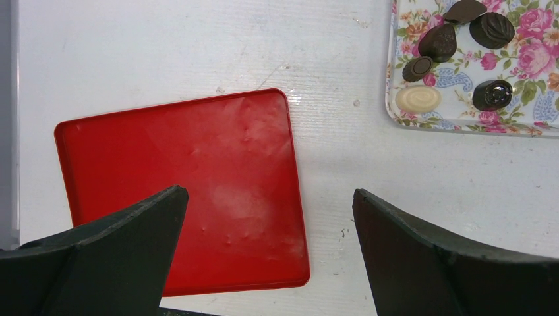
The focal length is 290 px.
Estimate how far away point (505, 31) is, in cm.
24.5
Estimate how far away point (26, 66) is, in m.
0.31
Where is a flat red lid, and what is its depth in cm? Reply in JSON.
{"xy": [198, 185], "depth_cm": 30.1}
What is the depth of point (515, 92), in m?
0.26
